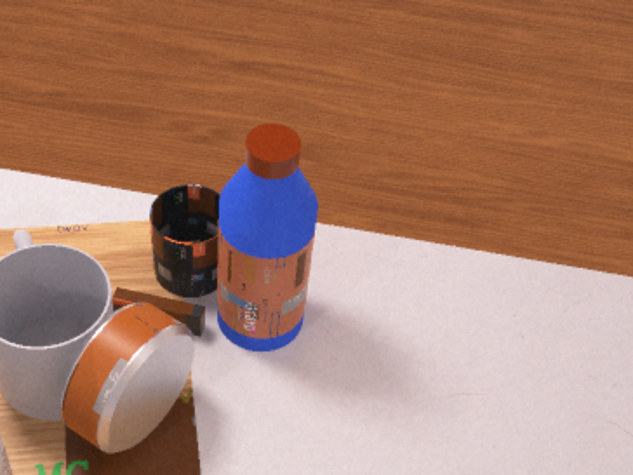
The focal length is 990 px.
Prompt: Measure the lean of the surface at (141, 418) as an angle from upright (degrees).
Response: 0°

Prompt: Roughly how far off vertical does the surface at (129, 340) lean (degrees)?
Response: 89°

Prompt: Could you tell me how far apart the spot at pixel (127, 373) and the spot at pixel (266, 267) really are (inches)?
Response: 4 inches

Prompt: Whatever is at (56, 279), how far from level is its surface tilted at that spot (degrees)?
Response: 90°

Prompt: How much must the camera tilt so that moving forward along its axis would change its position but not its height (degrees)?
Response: 48°

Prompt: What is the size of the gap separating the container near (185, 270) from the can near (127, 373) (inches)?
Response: 2 inches

